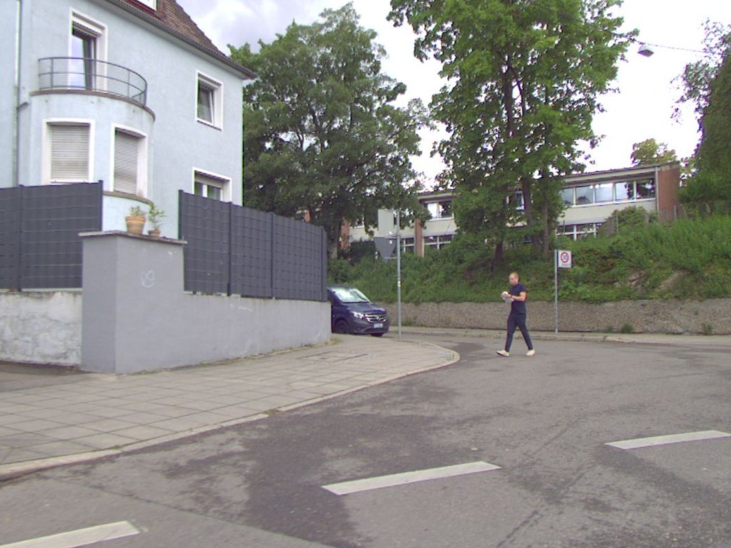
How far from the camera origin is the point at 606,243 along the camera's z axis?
30.0m

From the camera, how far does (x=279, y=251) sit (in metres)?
15.4

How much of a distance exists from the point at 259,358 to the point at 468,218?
1753 cm

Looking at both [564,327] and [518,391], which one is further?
[564,327]

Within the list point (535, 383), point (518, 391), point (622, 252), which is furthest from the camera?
point (622, 252)

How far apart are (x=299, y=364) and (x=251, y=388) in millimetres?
3223

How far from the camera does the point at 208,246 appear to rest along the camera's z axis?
13299 mm

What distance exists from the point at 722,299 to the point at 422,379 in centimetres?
1659

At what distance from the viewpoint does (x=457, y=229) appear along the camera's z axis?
31623 mm

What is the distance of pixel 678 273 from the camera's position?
2516 centimetres

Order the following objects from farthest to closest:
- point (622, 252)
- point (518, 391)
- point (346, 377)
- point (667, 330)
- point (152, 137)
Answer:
point (622, 252) > point (667, 330) > point (152, 137) > point (346, 377) > point (518, 391)

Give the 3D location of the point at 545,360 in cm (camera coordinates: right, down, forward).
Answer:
(361, 168, 1413)

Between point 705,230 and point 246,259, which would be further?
point 705,230

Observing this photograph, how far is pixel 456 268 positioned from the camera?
34.4m

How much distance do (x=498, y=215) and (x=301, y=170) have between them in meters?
13.7

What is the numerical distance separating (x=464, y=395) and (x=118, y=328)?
564cm

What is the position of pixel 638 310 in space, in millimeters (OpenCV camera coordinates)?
(9783, 1270, 25589)

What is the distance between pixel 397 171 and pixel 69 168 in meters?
25.3

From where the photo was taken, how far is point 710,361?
1358cm

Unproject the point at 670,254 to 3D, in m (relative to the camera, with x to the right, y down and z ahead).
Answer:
(11.00, -0.69, 25.81)

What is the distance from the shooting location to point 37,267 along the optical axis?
11888 millimetres

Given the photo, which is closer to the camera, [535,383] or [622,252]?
[535,383]

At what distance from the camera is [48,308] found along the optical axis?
11.7m
